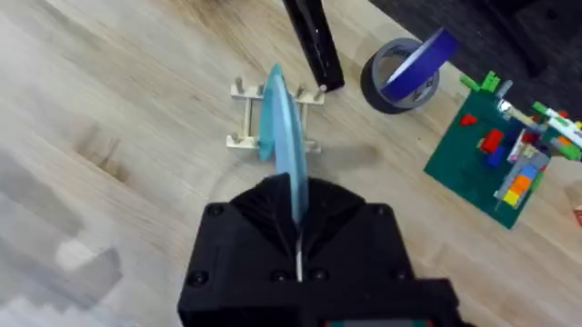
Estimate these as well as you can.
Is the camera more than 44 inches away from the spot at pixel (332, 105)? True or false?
False
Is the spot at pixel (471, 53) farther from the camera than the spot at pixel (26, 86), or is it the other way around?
The spot at pixel (471, 53)
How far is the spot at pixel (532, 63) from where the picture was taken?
Around 55.3 inches
